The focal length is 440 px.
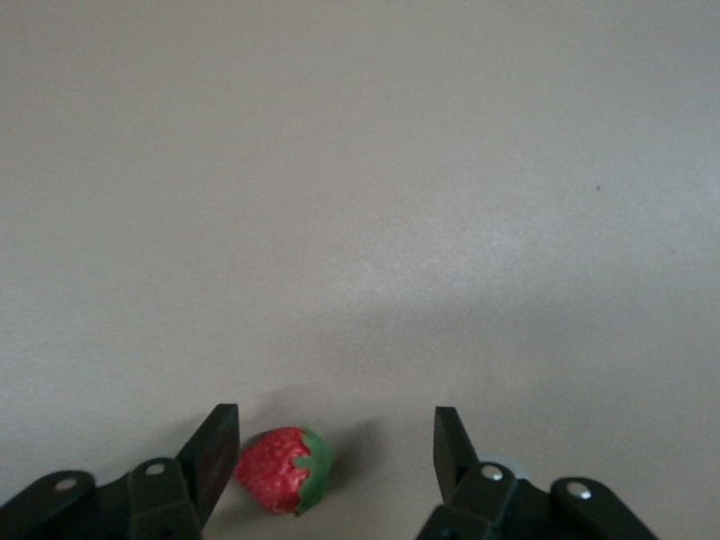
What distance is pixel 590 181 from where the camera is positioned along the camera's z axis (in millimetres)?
236

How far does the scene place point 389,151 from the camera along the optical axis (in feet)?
0.695

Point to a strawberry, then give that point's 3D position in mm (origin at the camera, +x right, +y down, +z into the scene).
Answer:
(281, 470), at (-29, 70, 155)

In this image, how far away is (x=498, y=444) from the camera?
0.198m

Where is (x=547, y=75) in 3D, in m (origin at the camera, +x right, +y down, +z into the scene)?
(0.103, -0.111, 0.242)

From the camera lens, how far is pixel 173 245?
18.2 centimetres

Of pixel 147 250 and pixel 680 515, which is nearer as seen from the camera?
pixel 147 250

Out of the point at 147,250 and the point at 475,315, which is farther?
the point at 475,315

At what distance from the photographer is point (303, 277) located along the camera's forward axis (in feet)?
0.628

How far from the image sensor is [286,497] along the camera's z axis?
152 mm

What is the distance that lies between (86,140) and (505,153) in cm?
19.6

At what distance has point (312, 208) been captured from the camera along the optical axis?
0.198 metres

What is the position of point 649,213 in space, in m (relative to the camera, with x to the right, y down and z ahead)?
(0.159, -0.034, 0.241)

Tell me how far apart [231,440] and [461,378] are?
0.104 m

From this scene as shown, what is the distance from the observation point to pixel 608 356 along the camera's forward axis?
8.60 inches

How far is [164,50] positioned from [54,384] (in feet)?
0.490

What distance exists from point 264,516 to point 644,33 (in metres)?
0.336
